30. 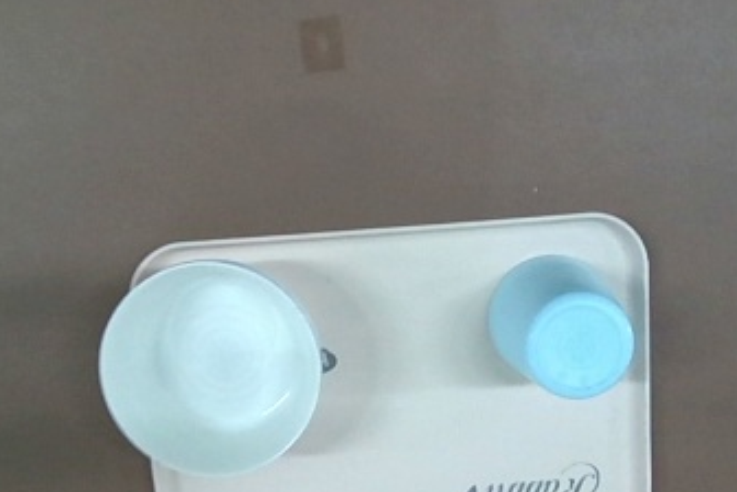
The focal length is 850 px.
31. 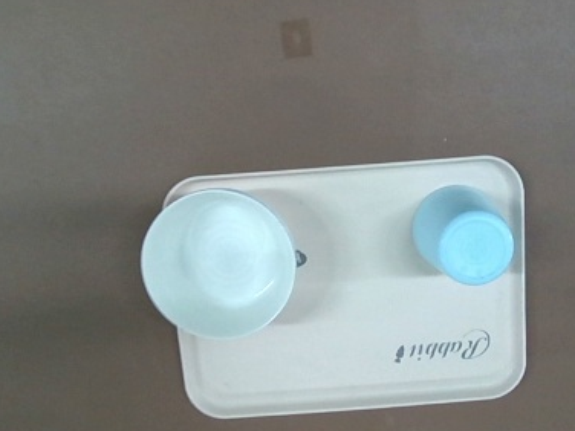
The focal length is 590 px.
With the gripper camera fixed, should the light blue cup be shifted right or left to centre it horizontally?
left
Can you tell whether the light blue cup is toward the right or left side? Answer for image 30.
right
